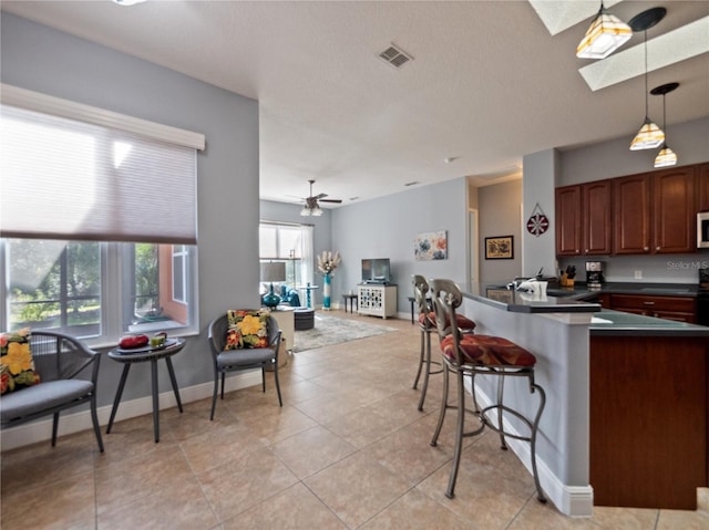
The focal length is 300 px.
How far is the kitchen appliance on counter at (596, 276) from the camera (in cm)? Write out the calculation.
Endpoints: (593, 261), (595, 288)
Real span ≈ 39.1 cm
Apparent span = √((595 - 593)² + (288 - 261)²) = 27 px
Distance = focal length · real span / apparent span = 300 · 39.1 / 27 = 434.4 cm
